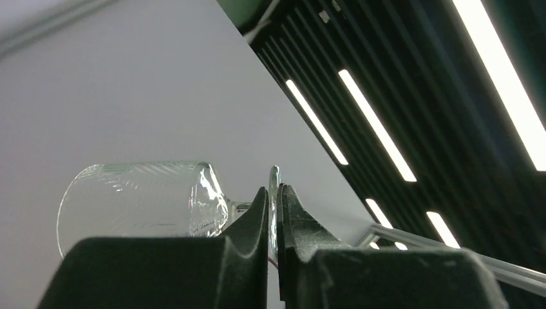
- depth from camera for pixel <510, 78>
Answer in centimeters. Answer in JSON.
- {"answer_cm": 134.3}
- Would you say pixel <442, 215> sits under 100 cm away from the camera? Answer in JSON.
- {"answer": false}
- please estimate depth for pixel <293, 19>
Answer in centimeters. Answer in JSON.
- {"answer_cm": 230.7}
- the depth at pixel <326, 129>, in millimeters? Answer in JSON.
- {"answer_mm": 2935}
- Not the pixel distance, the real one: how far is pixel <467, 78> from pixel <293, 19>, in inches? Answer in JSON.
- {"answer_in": 54.9}
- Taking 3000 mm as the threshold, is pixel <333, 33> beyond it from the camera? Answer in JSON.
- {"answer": false}
